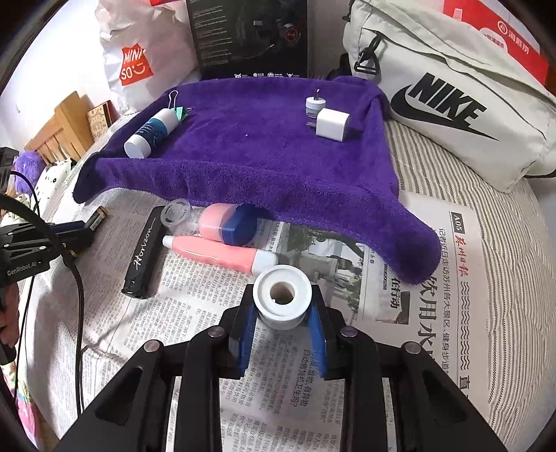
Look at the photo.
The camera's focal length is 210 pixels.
Measured from the camera, the spot at pixel (342, 306) is 12.2 cm away.
The distance between the lens and the spot at pixel (243, 356) is 6.6 cm.
The distance from the camera to the spot at pixel (408, 152) is 19.9 cm.
